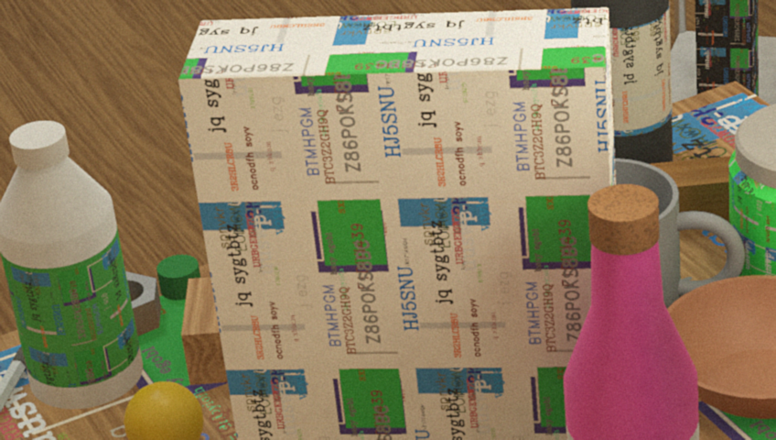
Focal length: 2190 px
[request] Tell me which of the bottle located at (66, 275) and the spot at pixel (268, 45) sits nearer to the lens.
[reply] the spot at pixel (268, 45)
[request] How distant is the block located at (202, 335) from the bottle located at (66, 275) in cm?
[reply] 8.7 cm
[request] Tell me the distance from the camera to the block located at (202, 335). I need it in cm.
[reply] 122.5 cm
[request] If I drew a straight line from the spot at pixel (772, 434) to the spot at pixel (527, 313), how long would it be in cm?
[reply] 21.8 cm
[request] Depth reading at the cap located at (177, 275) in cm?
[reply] 131.1 cm
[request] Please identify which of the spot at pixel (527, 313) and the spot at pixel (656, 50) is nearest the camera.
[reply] the spot at pixel (527, 313)
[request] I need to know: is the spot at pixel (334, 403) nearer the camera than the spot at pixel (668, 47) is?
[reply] yep
